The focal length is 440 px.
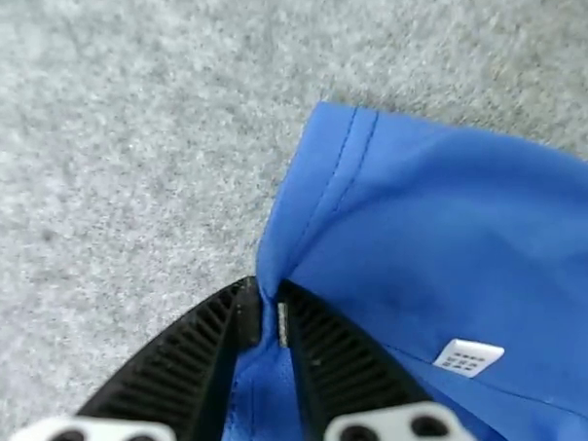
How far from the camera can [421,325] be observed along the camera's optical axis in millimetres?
149

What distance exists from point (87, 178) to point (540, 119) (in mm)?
140

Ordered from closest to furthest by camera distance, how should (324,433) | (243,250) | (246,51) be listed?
1. (324,433)
2. (246,51)
3. (243,250)

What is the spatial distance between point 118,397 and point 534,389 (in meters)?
0.141

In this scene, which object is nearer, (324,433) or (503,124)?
(324,433)

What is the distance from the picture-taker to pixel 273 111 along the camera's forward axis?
0.131 meters

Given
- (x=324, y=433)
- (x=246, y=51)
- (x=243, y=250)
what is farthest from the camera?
(x=243, y=250)

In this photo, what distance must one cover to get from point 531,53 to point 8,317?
0.184 m

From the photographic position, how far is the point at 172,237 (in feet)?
0.463

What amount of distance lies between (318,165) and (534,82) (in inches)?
2.76

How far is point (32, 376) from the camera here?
0.507 ft

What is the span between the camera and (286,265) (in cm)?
13.8

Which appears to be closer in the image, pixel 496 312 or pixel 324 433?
pixel 324 433

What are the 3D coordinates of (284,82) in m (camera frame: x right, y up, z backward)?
(-0.003, 0.040, -0.128)

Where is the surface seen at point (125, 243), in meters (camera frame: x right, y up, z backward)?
(-0.054, -0.007, -0.140)

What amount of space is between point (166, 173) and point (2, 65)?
0.172ft

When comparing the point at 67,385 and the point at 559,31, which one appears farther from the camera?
the point at 67,385

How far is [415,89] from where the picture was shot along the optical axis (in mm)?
133

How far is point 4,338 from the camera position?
0.149m

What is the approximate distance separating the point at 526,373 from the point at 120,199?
147 mm

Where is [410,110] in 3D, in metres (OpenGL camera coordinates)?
(0.035, 0.033, -0.135)

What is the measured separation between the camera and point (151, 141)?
0.429 ft

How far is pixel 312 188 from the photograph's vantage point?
0.428 ft
